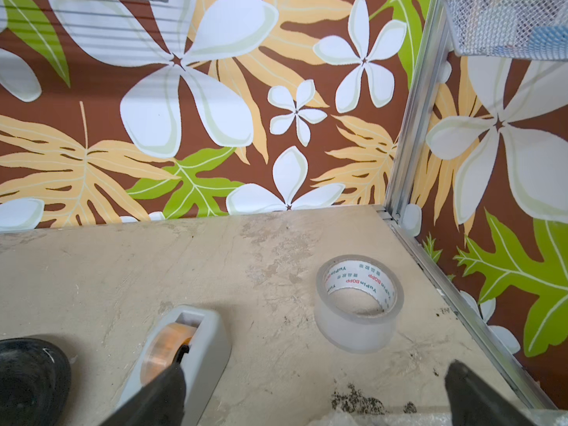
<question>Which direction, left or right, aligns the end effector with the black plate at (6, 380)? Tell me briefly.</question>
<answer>Should be left.</answer>
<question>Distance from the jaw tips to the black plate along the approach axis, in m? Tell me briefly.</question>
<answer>0.082 m forward.</answer>
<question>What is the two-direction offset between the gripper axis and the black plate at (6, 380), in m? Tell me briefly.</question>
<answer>Move the gripper 0.263 m left and 0.120 m down.</answer>
